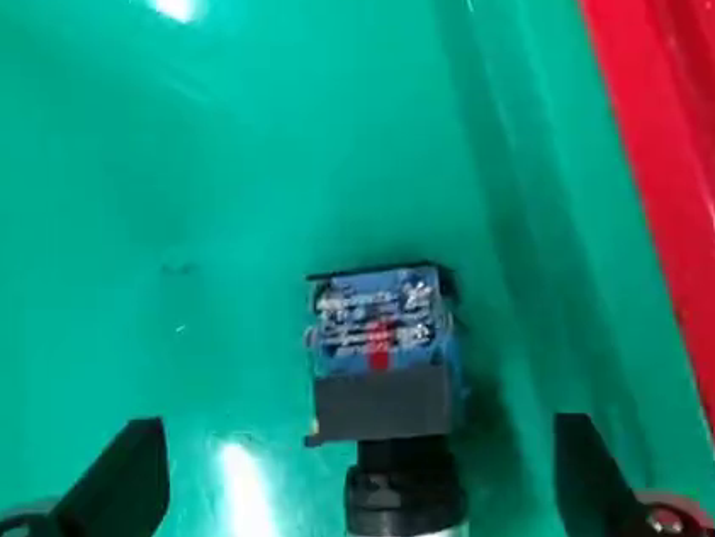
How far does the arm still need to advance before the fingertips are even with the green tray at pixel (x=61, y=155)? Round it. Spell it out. seven centimetres
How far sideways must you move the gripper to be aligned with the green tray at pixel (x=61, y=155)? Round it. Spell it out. eleven centimetres left
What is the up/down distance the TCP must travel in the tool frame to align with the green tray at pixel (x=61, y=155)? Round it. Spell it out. six centimetres up
